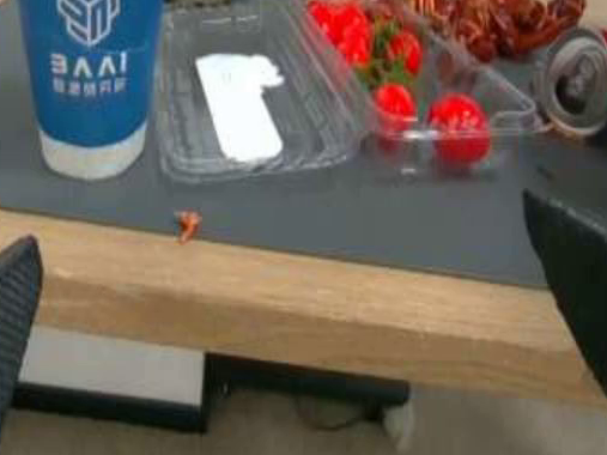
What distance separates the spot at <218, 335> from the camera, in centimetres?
24 cm.
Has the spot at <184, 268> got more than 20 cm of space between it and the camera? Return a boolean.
True
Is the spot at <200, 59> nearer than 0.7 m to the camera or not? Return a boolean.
True
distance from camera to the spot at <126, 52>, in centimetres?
26 cm.
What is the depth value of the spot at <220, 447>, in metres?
1.20 m.
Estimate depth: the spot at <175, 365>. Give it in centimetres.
115 cm.
